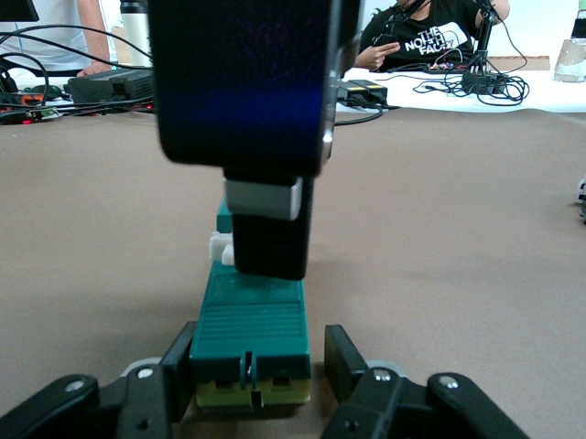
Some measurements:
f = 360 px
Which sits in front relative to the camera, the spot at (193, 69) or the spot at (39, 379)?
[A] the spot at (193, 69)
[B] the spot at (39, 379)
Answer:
A
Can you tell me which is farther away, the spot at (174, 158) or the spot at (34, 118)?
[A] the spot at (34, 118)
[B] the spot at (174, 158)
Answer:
A
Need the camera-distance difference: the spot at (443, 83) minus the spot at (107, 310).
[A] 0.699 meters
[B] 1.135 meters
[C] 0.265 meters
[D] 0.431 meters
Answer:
A
